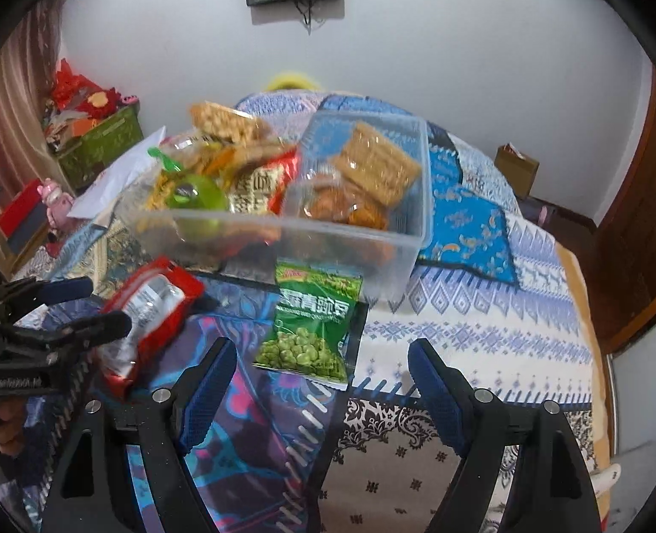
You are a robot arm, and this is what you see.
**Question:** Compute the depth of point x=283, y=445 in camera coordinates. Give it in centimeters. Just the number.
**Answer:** 11.9

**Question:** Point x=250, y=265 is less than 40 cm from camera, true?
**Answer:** Yes

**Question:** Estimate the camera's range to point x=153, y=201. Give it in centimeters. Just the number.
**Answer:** 20.6

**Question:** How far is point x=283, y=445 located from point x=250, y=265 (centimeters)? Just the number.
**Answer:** 13.3

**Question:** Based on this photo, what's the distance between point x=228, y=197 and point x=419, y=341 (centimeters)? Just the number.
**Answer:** 18.3

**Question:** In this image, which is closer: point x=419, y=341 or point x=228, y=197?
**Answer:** point x=419, y=341

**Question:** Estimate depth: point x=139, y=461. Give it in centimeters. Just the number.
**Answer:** 9.8

